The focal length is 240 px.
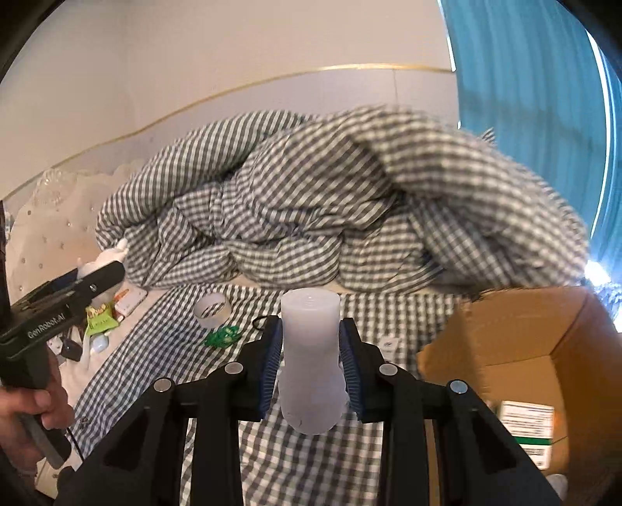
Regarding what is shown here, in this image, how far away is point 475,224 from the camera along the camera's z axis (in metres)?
0.273

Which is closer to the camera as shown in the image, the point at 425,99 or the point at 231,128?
the point at 231,128

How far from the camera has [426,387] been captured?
66 mm

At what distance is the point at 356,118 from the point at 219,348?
0.460 metres

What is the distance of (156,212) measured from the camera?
0.525 metres

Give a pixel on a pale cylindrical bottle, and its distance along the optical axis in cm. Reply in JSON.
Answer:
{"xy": [310, 358], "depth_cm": 11.8}

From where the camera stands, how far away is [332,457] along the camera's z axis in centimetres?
22.7

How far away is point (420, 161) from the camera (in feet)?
0.940

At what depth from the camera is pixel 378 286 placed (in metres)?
0.450

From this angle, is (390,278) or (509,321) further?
(390,278)

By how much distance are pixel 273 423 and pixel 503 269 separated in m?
0.386

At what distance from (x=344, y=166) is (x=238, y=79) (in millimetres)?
1177

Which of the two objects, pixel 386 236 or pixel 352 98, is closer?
pixel 386 236

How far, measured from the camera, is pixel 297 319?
11.4 centimetres

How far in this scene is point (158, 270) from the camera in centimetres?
55.9

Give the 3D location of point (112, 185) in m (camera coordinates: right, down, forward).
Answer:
(-1.257, -0.485, 1.080)

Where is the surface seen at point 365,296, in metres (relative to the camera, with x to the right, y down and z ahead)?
(0.107, 0.067, 0.456)

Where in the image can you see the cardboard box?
(517,339)

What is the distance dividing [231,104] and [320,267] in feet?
3.936
